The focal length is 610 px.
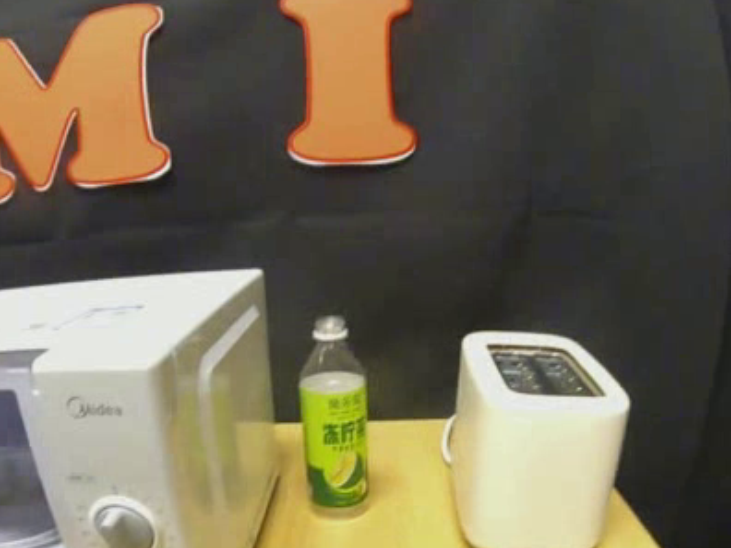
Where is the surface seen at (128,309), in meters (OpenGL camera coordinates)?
(-0.178, -0.024, -0.422)

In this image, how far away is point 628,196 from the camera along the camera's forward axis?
751 millimetres

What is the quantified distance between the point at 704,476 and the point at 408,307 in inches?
21.74

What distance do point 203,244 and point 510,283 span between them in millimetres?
408

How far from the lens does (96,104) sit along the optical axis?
0.741 meters

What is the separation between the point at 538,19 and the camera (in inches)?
28.50

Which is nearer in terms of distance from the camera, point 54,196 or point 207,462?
point 207,462

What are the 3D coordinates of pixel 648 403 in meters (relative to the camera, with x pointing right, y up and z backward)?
(0.424, -0.193, -0.787)

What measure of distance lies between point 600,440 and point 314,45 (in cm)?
62.9

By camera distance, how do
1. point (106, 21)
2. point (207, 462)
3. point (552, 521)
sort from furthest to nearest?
point (106, 21) → point (552, 521) → point (207, 462)

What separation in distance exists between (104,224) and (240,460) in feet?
1.622

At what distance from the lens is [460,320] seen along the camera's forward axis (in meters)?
0.781

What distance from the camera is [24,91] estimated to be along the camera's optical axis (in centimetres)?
73.4

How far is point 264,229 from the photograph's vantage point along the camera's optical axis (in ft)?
2.522

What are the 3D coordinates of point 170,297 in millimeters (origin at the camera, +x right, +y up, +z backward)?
(-154, -17, -454)

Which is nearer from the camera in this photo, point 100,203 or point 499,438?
point 499,438

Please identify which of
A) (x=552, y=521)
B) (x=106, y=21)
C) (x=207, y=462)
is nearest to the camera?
(x=207, y=462)

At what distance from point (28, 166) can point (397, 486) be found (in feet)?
2.318

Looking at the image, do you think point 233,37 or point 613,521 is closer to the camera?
point 613,521

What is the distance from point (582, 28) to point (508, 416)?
635 millimetres

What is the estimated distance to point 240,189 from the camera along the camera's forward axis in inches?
29.91

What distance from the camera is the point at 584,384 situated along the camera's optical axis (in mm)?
457

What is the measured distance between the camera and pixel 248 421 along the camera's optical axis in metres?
0.471
